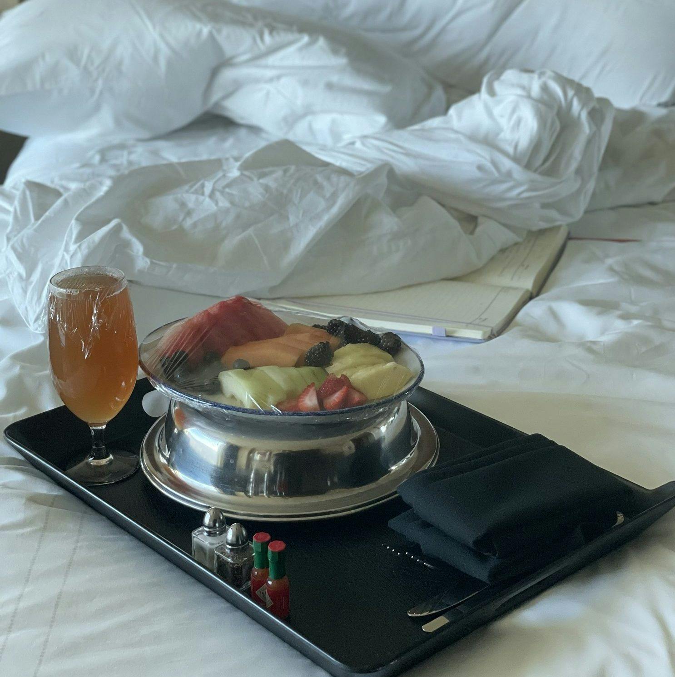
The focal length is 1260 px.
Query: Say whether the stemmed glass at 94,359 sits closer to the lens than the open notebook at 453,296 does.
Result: yep
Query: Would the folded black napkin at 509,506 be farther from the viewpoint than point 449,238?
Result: nope
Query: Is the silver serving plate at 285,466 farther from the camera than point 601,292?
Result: nope
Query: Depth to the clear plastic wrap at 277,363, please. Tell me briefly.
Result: The clear plastic wrap at 277,363 sits about 91.5 cm away.
